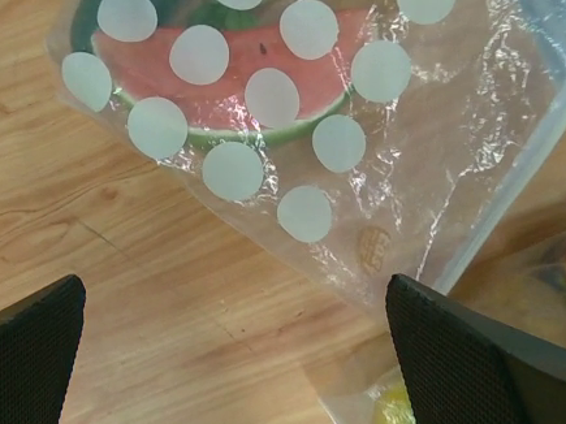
the on-screen vertical direction for getting the fake food seen at (245, 42) to the zip-top bag seen at (440, 160) is down
Toward the watermelon slice seen at (130, 68), the zip-top bag seen at (440, 160) must move in the image in this vertical direction: up.
In the image, the sideways direction away from the watermelon slice seen at (130, 68) for the gripper is right.
Which way the zip-top bag seen at (440, 160) moves to reach the fake food seen at (245, 42), left or right in the image: left.
